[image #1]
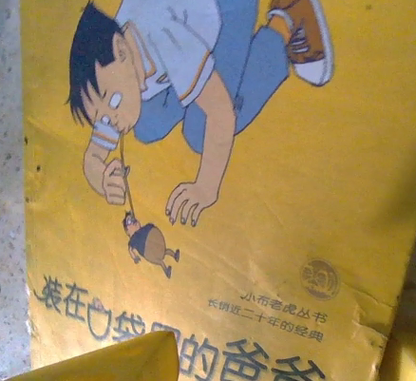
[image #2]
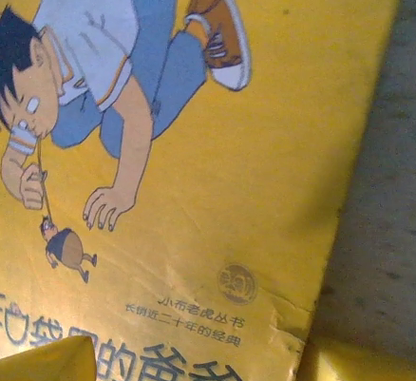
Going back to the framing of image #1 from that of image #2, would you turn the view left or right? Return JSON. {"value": "left"}
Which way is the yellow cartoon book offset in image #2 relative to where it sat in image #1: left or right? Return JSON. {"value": "left"}
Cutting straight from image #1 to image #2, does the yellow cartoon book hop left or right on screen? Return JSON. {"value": "left"}
